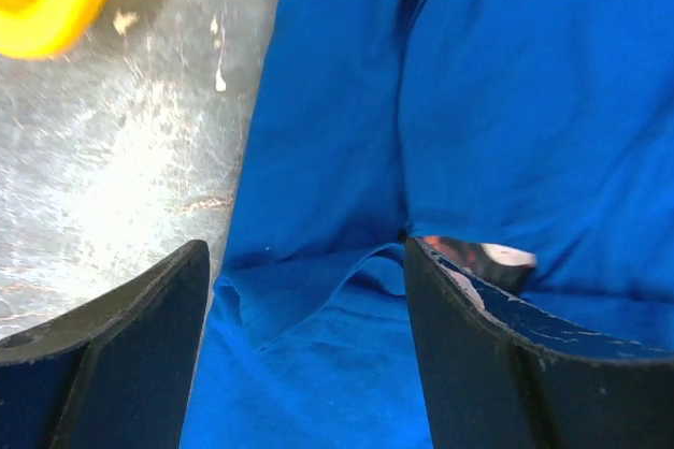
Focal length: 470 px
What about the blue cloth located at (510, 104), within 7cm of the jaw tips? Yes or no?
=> No.
